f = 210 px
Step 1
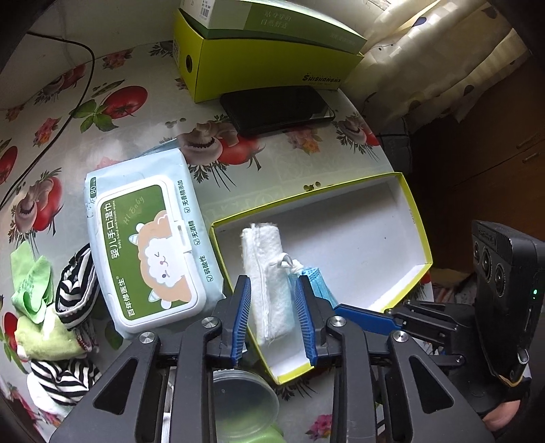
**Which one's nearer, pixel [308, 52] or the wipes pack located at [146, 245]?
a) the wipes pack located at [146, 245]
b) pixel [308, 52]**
a

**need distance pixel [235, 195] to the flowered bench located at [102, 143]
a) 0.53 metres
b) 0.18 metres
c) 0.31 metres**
b

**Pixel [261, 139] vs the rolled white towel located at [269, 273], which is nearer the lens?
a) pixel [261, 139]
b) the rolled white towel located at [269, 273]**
b

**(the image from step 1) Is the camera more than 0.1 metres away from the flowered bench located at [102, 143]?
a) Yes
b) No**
a

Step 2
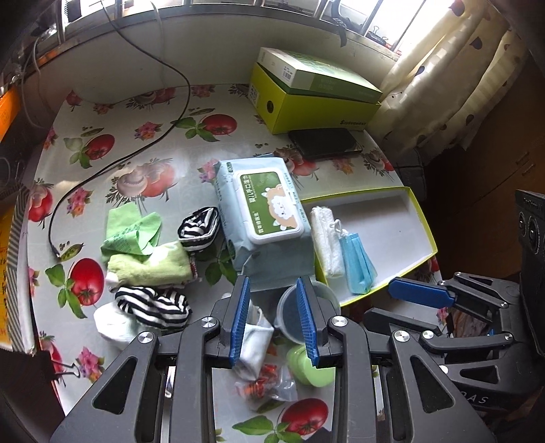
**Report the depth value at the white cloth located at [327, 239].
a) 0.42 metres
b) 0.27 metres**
b

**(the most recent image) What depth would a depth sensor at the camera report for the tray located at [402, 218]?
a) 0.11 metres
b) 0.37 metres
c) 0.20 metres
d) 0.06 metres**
b

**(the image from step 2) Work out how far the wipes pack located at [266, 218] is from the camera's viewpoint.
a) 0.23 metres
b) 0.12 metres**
a

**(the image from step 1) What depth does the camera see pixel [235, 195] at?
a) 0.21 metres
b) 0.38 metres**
a

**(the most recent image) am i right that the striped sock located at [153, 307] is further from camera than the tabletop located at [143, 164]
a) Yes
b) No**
b

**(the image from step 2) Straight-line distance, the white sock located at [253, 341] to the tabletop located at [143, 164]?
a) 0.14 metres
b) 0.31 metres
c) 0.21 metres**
b

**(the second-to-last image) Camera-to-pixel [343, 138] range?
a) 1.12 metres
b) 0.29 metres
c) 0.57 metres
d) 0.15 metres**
b

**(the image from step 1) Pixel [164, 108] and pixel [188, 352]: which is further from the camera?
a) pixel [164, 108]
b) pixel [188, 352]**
a

